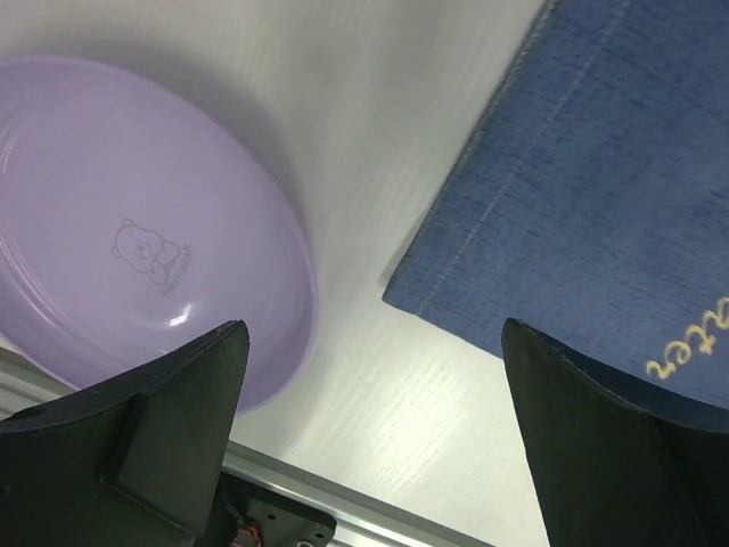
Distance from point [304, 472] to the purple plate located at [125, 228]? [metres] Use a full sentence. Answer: The direct distance between the purple plate located at [125, 228] and point [304, 472] works out to 0.207 m.
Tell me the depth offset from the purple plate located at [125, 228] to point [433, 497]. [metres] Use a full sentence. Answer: Relative to the camera, point [433, 497] is deeper than the purple plate located at [125, 228] by 0.081 m.
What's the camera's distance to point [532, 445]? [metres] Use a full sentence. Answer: Point [532, 445] is at a depth of 0.120 m.
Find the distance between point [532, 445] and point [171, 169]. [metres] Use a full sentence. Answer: From point [532, 445] to point [171, 169] it is 0.191 m.
